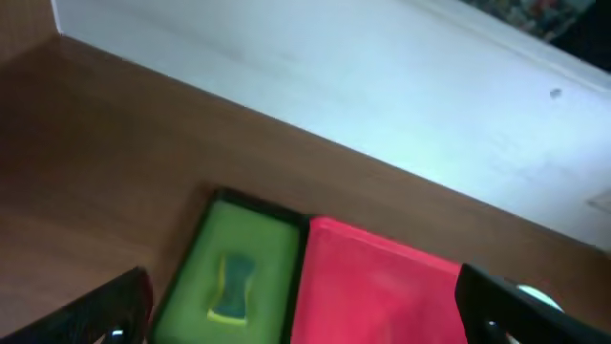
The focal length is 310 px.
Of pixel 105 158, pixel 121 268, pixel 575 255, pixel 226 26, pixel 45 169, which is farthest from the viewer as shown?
pixel 575 255

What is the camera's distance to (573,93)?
622mm

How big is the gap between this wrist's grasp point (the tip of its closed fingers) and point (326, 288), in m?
0.477

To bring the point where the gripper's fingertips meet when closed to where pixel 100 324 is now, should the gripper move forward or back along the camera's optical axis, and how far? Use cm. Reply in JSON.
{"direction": "back", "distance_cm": 2.2}

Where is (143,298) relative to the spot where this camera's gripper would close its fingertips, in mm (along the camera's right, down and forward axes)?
(-47, 4, -4)

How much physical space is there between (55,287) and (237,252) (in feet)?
0.802

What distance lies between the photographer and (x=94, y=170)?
1.733 ft

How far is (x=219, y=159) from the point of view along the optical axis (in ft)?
2.104

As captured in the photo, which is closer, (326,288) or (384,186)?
(326,288)

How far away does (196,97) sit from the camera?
0.732 meters

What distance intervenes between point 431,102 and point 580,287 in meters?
0.641

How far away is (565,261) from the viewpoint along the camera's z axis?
2.786 ft

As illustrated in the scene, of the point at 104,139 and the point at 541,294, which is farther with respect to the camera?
the point at 541,294

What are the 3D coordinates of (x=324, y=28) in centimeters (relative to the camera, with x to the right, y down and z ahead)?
(3.6, -28.4, 60.7)

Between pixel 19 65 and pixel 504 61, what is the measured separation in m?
0.955

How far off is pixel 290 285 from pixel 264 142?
333 millimetres

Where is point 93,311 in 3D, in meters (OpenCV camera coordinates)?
(-0.049, 0.032, 0.071)

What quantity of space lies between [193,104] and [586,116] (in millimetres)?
860

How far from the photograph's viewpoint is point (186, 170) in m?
0.595

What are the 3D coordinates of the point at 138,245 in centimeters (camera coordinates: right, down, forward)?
(-25.9, 11.2, 47.7)

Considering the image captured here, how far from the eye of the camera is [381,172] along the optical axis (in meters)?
0.805

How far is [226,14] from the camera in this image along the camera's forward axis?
0.619m

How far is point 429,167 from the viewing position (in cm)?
82.4

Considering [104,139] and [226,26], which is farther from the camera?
[226,26]

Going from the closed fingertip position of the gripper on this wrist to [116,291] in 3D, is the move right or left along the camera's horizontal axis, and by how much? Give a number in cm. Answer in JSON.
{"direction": "left", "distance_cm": 4.8}

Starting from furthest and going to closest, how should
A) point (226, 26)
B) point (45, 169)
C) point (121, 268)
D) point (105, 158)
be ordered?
1. point (226, 26)
2. point (105, 158)
3. point (45, 169)
4. point (121, 268)

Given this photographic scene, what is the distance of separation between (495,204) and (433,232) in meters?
0.292
